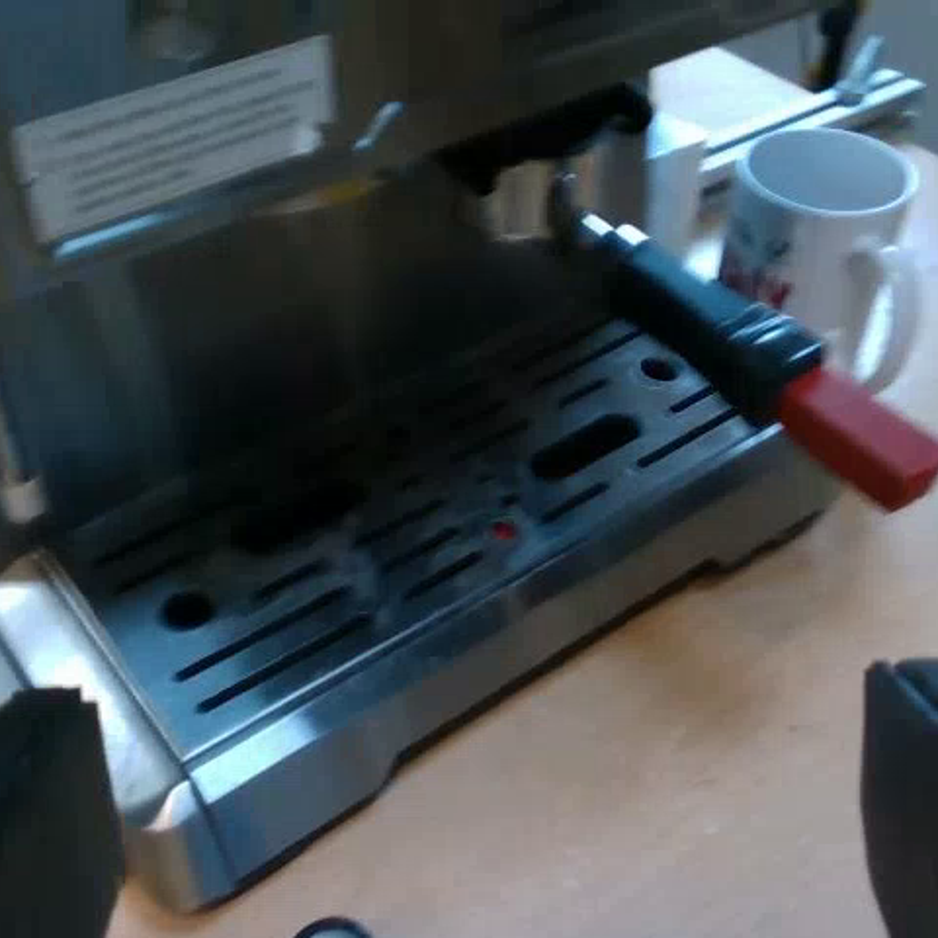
Question: Any drip tray in view?
Answer: Yes.

Question: What's the depth of the espresso machine at (204, 255) in this frame in centimetres? Say it as you would aloud.
Answer: Forty centimetres.

Question: Locate the white mug with one point.
Answer: (829, 225)

Question: Where in the image can you see the label?
Answer: (172, 127)

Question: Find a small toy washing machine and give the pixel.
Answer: Not in this picture.

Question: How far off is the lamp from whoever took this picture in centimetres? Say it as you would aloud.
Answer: No lamp in this image.

